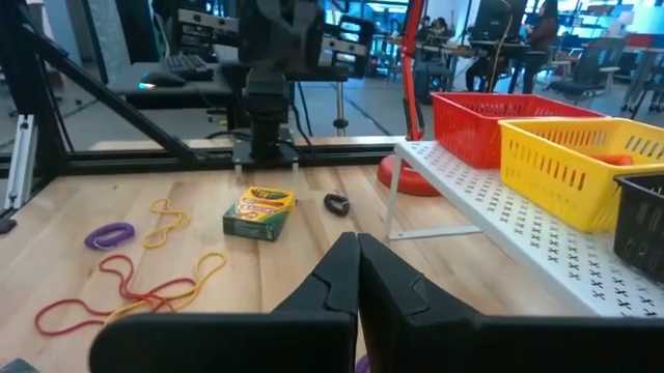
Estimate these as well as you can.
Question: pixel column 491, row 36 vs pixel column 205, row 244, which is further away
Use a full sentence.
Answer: Comparing how far pixel column 491, row 36 and pixel column 205, row 244 are from the camera, the farther is pixel column 491, row 36.

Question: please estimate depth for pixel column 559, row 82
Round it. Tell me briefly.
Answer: Pixel column 559, row 82 is at a depth of 400 cm.

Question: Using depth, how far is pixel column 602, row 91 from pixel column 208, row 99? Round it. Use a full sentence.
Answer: The actual distance between pixel column 602, row 91 and pixel column 208, row 99 is close to 462 cm.

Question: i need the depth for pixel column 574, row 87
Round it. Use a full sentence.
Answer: Looking through the camera, pixel column 574, row 87 is about 393 cm away.

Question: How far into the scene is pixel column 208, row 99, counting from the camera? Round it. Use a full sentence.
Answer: Pixel column 208, row 99 lies at roughly 98 cm from the camera.

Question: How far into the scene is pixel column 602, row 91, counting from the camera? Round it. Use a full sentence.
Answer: From the lens, pixel column 602, row 91 is about 385 cm away.

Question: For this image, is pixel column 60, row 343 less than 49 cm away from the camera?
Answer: Yes

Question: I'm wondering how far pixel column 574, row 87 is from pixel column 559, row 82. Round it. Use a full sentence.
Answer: The Euclidean distance from pixel column 559, row 82 to pixel column 574, row 87 measures 17 cm.

